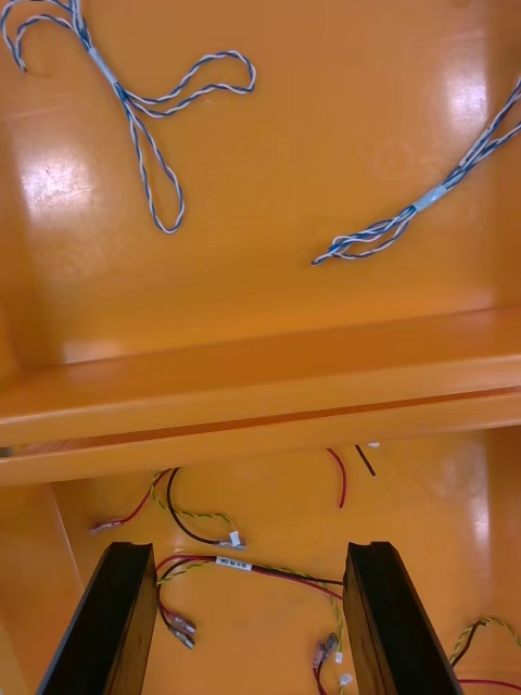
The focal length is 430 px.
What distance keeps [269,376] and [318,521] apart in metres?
0.130

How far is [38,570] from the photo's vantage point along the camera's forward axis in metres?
0.251

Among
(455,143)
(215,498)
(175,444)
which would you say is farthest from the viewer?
(215,498)

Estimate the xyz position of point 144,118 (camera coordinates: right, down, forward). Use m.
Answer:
(-0.053, -0.114, 0.213)

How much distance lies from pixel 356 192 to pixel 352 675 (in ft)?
1.060

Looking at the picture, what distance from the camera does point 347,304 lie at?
23.5cm

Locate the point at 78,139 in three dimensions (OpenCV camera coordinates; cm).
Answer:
(-8.9, -10.7, 21.8)

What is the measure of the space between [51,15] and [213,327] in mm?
170

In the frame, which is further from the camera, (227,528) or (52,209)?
(227,528)

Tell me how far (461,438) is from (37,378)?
0.811 feet

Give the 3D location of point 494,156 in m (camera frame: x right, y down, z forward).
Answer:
(0.122, -0.095, 0.212)

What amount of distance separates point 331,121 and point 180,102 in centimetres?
7.5

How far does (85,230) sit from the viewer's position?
23.0 cm

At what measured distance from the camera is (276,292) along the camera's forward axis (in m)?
0.234

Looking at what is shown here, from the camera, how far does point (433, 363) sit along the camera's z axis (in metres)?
0.179

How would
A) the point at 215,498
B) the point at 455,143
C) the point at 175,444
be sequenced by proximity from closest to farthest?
the point at 175,444
the point at 455,143
the point at 215,498

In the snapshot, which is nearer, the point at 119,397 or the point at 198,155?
the point at 119,397

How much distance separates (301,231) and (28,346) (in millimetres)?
169

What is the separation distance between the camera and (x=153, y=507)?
0.891ft

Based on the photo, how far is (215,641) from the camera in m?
0.297

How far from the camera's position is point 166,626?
0.969 feet

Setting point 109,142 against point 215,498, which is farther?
point 215,498

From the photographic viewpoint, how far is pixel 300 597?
0.935 ft
